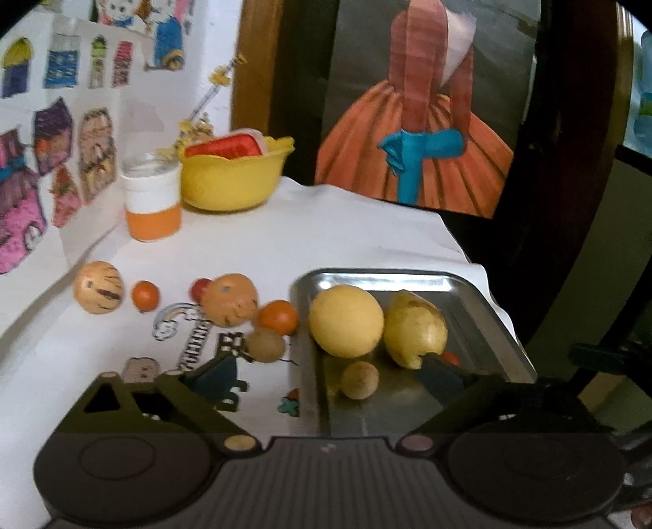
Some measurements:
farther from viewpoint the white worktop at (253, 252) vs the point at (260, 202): point at (260, 202)
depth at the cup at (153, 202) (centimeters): 31.3
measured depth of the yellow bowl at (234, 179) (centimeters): 37.9
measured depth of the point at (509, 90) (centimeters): 62.9
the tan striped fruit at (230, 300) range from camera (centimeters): 22.9
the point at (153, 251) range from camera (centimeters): 32.7
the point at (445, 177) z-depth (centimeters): 79.6
